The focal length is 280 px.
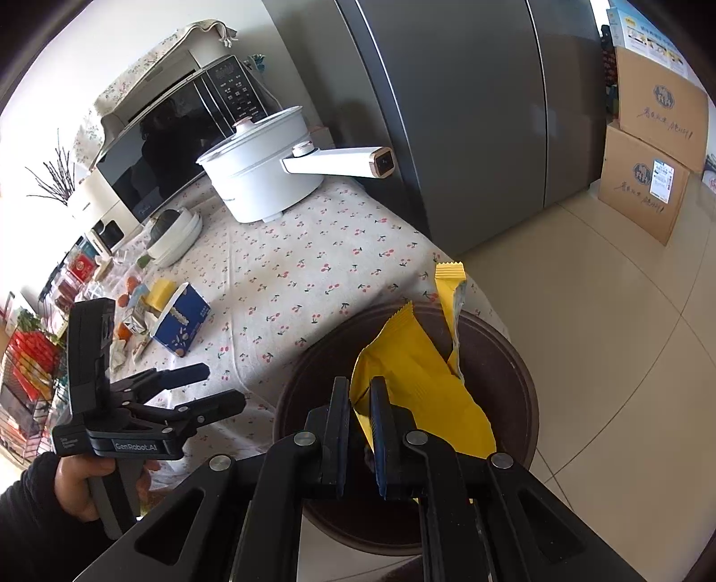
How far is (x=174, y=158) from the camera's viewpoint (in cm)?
49.3

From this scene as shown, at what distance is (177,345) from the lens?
319 mm

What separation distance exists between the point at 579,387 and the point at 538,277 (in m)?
0.288

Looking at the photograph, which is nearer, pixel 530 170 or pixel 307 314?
pixel 307 314

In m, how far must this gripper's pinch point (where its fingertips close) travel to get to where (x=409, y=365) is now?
0.029

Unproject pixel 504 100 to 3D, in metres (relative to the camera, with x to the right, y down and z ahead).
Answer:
(0.294, -0.435, 0.373)

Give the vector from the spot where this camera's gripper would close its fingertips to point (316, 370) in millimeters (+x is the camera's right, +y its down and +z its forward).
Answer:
(-51, 27, 181)

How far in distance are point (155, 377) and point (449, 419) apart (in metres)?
0.255

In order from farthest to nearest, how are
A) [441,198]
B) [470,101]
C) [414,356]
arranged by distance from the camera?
[441,198] → [470,101] → [414,356]

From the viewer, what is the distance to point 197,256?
524 millimetres

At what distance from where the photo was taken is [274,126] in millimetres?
367

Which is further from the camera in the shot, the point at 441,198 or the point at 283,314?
the point at 441,198

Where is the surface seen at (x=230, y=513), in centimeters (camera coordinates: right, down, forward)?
(-3.3, 5.0, 5.1)

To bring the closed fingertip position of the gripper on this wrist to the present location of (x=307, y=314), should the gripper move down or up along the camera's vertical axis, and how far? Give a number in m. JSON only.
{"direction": "up", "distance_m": 0.037}

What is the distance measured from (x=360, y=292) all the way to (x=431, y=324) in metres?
0.089

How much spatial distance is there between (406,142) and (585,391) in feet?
1.917

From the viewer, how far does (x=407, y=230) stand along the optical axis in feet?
1.122

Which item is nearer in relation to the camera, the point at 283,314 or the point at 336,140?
the point at 283,314

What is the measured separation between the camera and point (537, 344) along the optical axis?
0.491 metres

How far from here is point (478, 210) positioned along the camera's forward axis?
1.824 feet

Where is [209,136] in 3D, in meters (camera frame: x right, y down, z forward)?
(-0.371, -0.441, 0.499)

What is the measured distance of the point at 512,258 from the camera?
62.8 cm

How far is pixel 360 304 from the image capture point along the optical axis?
0.292 m

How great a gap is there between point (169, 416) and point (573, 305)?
0.723 m

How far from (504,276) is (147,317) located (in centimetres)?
80.8

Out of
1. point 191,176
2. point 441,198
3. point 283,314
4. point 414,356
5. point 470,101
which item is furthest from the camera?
point 191,176

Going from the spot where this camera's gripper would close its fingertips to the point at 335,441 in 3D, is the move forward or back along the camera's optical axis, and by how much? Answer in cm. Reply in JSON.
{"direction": "back", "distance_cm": 5.1}
